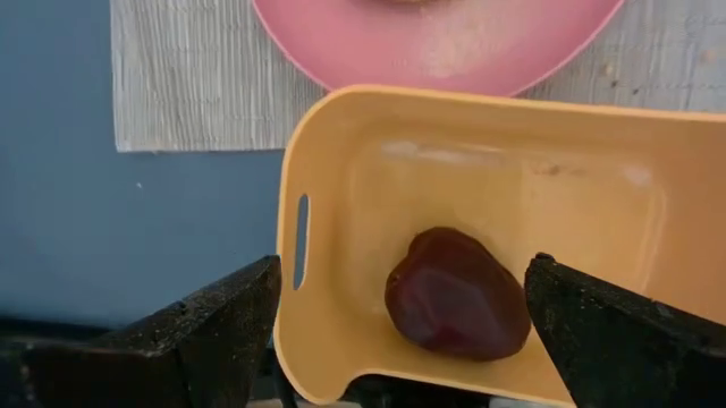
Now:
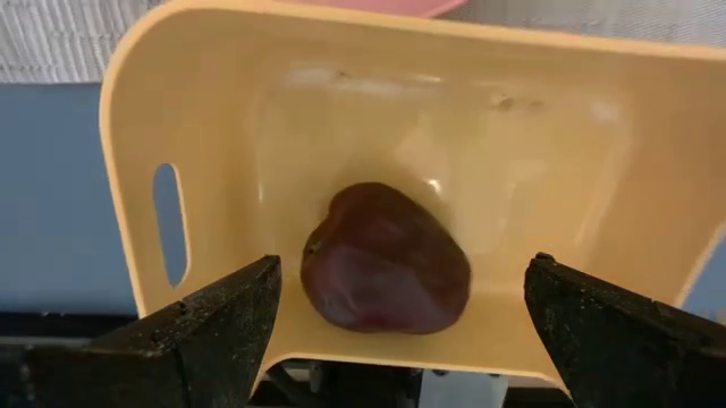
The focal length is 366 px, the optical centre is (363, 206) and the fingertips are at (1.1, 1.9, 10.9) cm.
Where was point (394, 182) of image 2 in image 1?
[462, 232]
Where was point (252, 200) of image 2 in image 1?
[346, 242]
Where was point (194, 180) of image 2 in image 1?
[315, 214]
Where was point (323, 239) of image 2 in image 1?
[405, 270]
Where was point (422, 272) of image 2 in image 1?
[489, 297]
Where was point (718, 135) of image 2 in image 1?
out of view
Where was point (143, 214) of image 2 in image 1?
[289, 227]
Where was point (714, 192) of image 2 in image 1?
out of view
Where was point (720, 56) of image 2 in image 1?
[722, 119]
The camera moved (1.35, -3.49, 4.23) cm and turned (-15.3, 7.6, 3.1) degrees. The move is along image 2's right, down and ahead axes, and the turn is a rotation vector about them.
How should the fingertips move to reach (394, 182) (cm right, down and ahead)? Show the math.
In image 1: (462, 232)
Lens distortion: small
Without the rotation = (462, 232) rotated by (15.3, -7.6, -3.1) degrees = (411, 130)
Disparity in y = 130 - 182 = -52 px
Pixels from centre = 130 - 206 = -76 px
Depth = (focal length × move down - pixels from centre × move ahead) / disparity = (366 × (-3.49) - (-76) × 4.23) / (-52) = (-1277.34 - (-321.48)) / (-52) = -955.86 / (-52) = 18.4 cm
Right of the camera = (x - centre x) × depth / focal length = (394 - 363) × 18.4 / 366 = 1.6 cm
Down from the camera = (y - centre y) × depth / focal length = (182 - 206) × 18.4 / 366 = -1.2 cm
From the fingertips = (right, down, depth) - fingertips = (1.6, -1.2, 18.4) - (1.1, 1.9, 10.9) = (0.5, -3.1, 7.5) cm
Between the fingers? no
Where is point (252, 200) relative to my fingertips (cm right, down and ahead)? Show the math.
In image 1: (346, 242)
Lens distortion: small
Without the rotation = (346, 242) rotated by (15.3, -7.6, -3.1) degrees = (295, 146)
Disparity in y = 146 - 200 = -54 px
Pixels from centre = 146 - 206 = -60 px
Depth = (focal length × move down - pixels from centre × move ahead) / disparity = (366 × (-3.49) - (-60) × 4.23) / (-54) = (-1277.34 - (-253.8)) / (-54) = -1023.54 / (-54) = 19.0 cm
Right of the camera = (x - centre x) × depth / focal length = (252 - 363) × 19.0 / 366 = -5.8 cm
Down from the camera = (y - centre y) × depth / focal length = (200 - 206) × 19.0 / 366 = -0.3 cm
From the fingertips = (right, down, depth) - fingertips = (-5.8, -0.3, 19.0) - (1.1, 1.9, 10.9) = (-6.9, -2.2, 8.1) cm
Between the fingers? no
